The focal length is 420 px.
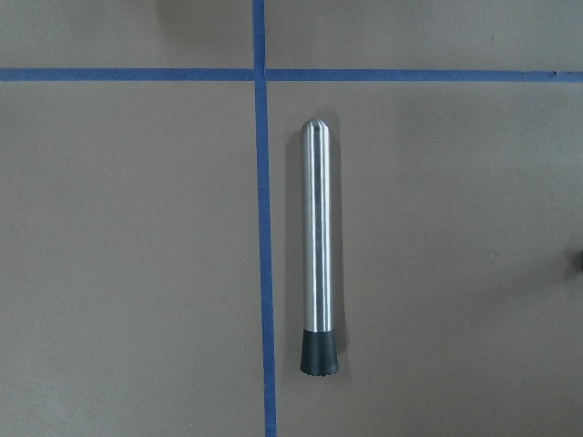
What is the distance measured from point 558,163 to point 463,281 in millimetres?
139

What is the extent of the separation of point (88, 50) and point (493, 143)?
13.78 inches

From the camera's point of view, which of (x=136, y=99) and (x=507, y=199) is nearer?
(x=136, y=99)

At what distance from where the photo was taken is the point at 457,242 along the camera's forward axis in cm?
37.7

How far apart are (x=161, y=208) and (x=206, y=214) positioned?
3.7cm

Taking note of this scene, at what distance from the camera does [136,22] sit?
340 mm

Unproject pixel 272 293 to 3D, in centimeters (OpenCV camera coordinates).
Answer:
(-1.6, 6.2, 36.2)

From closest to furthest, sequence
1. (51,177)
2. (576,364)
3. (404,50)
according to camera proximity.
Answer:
(51,177)
(404,50)
(576,364)

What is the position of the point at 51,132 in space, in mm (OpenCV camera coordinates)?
(-192, -71, 337)

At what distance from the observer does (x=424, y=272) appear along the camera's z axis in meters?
0.376

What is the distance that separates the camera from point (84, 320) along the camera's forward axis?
347 mm

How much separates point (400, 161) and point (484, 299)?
14.7 centimetres

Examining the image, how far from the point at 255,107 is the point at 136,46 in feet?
0.349

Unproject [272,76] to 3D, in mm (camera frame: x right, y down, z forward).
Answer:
(-16, -120, 354)

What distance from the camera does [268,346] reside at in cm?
36.4

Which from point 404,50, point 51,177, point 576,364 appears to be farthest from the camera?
point 576,364

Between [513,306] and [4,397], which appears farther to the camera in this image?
[513,306]

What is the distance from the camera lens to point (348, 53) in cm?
36.0

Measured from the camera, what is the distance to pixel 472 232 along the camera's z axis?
37.8 centimetres

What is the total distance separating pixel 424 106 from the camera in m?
0.369

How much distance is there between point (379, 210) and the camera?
369 mm

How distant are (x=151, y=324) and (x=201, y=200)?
11.1cm

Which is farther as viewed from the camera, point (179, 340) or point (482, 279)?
point (482, 279)
